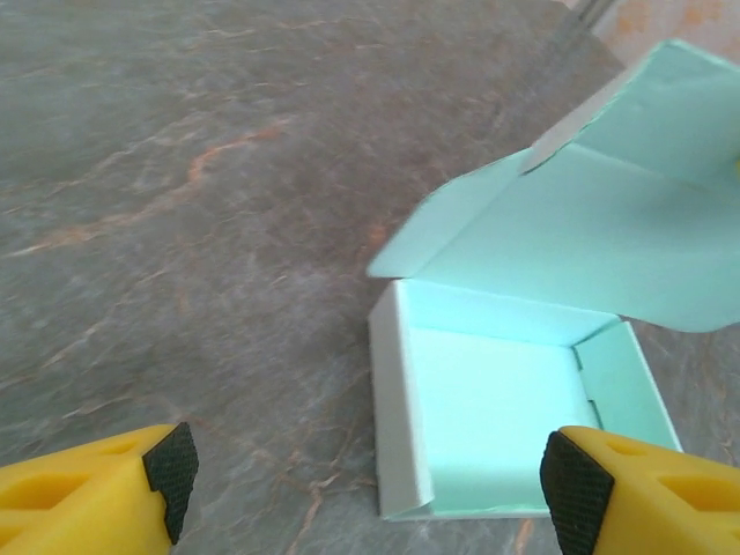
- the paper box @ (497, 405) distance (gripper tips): 179 mm.
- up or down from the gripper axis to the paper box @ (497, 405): Down.
